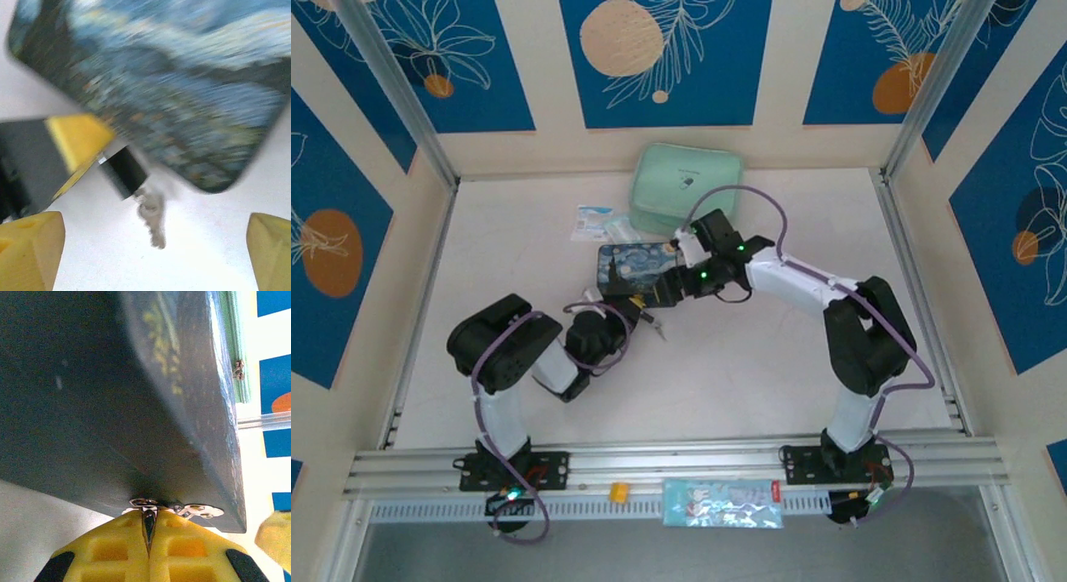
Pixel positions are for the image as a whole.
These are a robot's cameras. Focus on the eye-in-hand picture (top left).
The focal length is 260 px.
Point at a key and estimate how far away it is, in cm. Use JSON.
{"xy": [152, 222], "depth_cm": 19.5}
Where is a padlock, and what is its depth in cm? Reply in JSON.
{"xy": [124, 170], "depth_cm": 16.8}
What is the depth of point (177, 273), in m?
0.192
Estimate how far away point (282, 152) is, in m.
0.160
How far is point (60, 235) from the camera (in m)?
0.092
